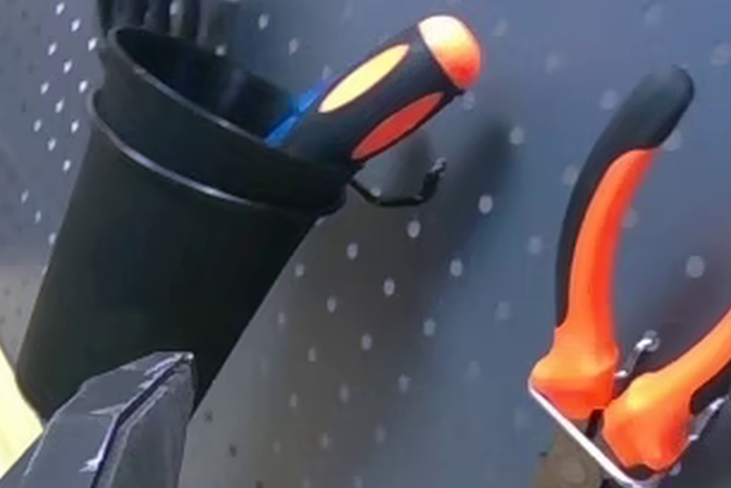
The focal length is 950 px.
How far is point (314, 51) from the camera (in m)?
0.365
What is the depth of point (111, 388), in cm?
11.2
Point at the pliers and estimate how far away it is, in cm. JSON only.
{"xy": [629, 424], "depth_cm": 23.5}
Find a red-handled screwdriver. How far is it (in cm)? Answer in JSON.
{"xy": [428, 65], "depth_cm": 26.7}
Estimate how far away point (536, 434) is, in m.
0.297
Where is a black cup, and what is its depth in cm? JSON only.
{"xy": [168, 259], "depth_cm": 27.7}
